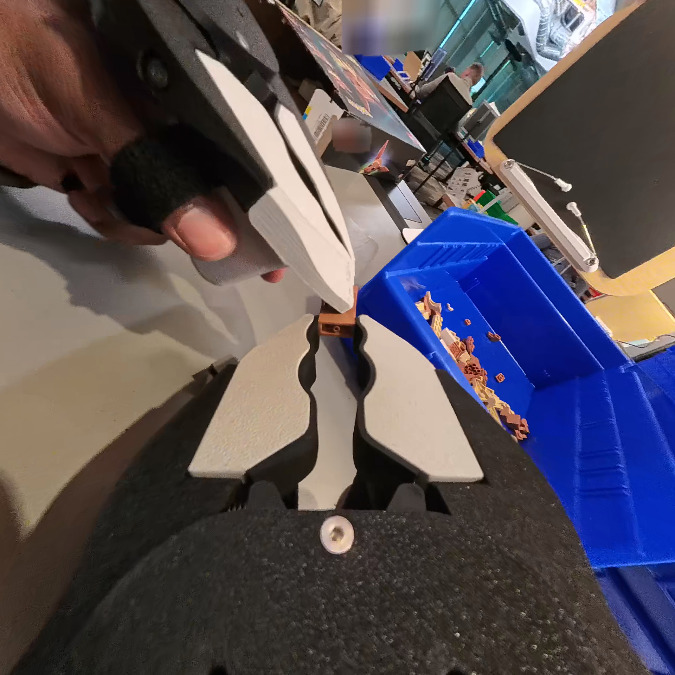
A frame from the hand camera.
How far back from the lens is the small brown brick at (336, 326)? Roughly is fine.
I'd estimate 127 millimetres.
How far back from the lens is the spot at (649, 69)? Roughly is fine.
I'd estimate 373 millimetres.
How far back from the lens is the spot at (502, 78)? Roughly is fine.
I'd estimate 4914 millimetres.
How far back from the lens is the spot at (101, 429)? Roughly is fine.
I'd estimate 125 millimetres.
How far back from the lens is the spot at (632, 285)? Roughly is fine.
I'd estimate 408 millimetres.
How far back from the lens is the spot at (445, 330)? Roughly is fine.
I'd estimate 290 millimetres.
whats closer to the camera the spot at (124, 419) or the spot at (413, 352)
The closer one is the spot at (413, 352).
